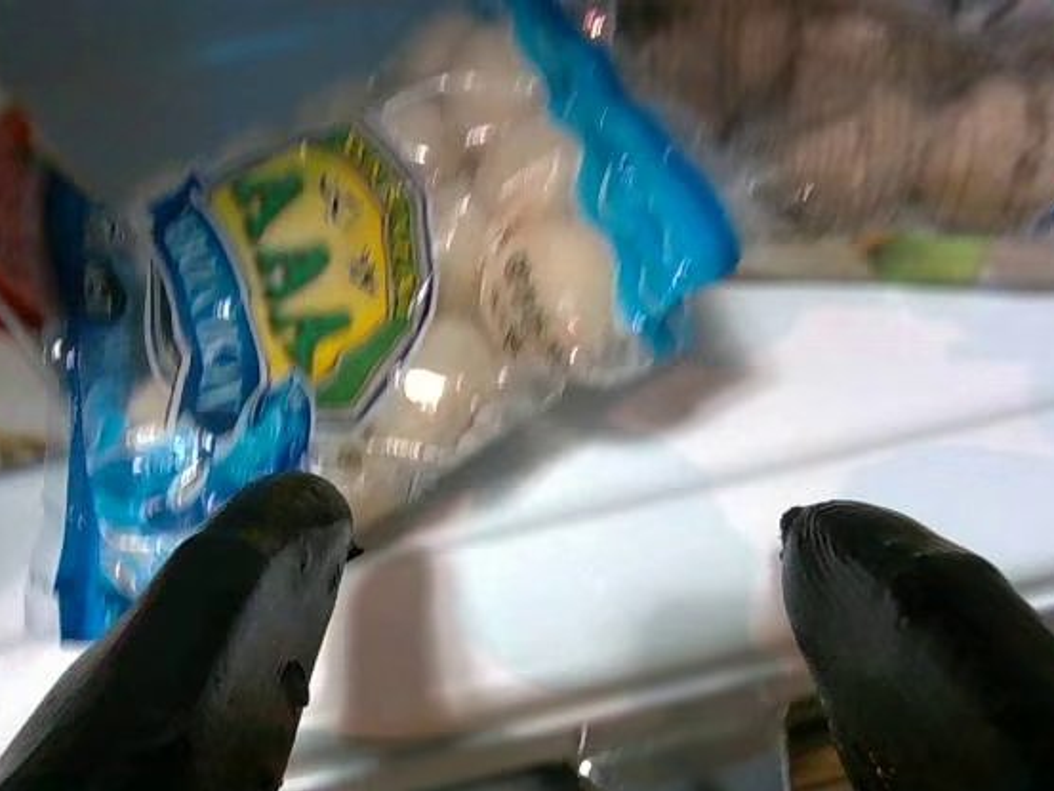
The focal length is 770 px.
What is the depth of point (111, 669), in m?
0.061
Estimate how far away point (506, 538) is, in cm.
13.3
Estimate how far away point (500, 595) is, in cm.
12.8
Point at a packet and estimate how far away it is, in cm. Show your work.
Location: (345, 300)
Edge pixels: (72, 441), (672, 144)
Apparent size = √((672 - 72)² + (441 - 144)²) = 669 px
Actual size ≈ 11.2 cm
Depth = focal length × actual size / apparent size = 770 × 11.2 / 669 = 12.9 cm
